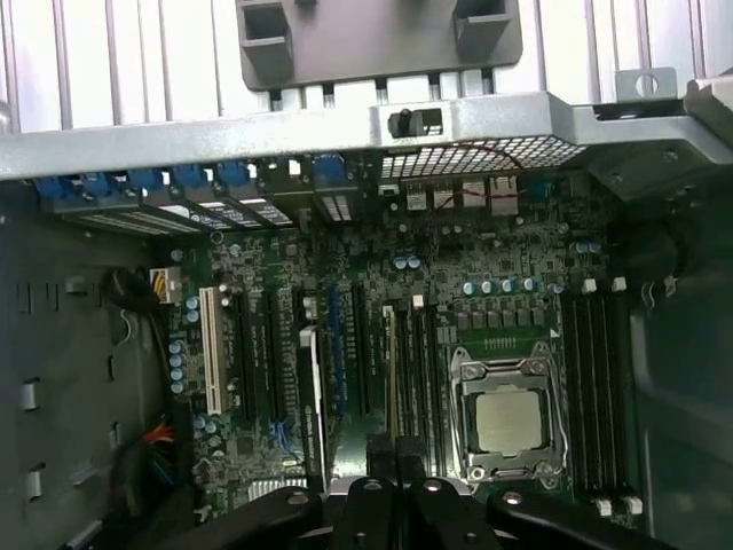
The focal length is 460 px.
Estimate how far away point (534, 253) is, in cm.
31.5
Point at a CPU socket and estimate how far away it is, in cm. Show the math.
Pixel: (506, 418)
Edges: (504, 359), (512, 478)
Size in the image = √((512 − 504)² + (478 − 359)²) = 119 px
Real size ≈ 8.2 cm
Depth = focal length × real size / size in the image = 460 × 8.2 / 119 = 31.7 cm
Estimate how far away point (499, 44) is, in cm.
33.1
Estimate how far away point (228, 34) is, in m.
0.340
